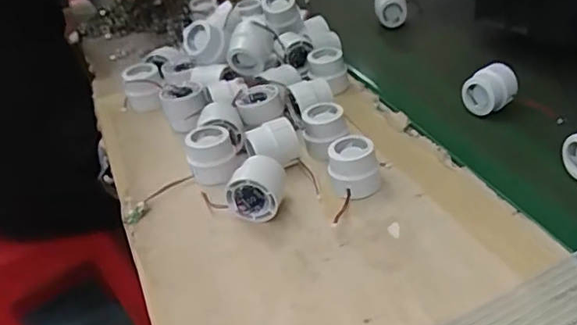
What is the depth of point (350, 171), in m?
0.569
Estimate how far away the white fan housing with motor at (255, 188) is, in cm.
58.2
